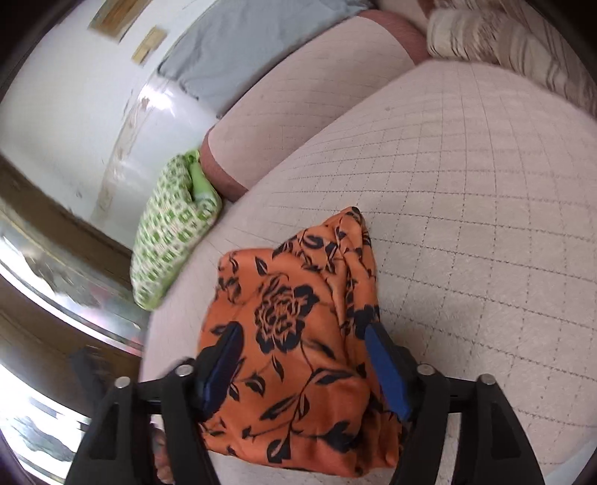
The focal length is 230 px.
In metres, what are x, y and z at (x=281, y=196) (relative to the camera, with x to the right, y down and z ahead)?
(-0.041, -0.126, 0.425)

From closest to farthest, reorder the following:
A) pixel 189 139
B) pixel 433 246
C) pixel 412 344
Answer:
pixel 412 344 → pixel 433 246 → pixel 189 139

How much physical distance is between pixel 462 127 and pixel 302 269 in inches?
10.40

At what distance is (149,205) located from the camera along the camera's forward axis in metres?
0.648

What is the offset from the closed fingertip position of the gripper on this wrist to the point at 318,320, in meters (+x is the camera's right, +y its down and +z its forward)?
(0.010, 0.003, 0.026)

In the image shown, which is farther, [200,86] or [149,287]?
[149,287]

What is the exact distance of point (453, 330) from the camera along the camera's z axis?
0.134 metres

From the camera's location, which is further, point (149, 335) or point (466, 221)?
point (149, 335)

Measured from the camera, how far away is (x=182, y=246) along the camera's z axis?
60.5 centimetres

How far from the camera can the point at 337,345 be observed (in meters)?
0.143

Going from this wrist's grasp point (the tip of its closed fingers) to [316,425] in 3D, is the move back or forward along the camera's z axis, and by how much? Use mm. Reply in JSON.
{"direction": "back", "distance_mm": 22}

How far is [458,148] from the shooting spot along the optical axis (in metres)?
0.193

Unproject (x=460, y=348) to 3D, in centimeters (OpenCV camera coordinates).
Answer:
(10.9, 5.9, 12.4)

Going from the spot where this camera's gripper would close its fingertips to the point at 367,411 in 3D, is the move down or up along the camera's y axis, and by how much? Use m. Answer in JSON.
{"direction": "down", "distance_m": 0.053}

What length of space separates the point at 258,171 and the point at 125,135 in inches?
28.76

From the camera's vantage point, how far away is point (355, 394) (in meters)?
0.115

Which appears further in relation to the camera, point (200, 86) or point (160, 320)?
point (160, 320)

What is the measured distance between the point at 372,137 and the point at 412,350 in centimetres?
31.6

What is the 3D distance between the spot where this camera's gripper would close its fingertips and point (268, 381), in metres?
0.069

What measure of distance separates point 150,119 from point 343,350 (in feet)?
3.411

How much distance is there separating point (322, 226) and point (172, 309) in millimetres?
578

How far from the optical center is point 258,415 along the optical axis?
141 mm

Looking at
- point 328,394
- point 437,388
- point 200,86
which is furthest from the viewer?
point 200,86

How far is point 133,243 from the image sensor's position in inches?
43.80

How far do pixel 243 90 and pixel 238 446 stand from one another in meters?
0.775

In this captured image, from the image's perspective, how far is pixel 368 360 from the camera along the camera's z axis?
13.6 centimetres

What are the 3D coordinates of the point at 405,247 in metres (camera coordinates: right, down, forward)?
(0.094, -0.014, 0.196)
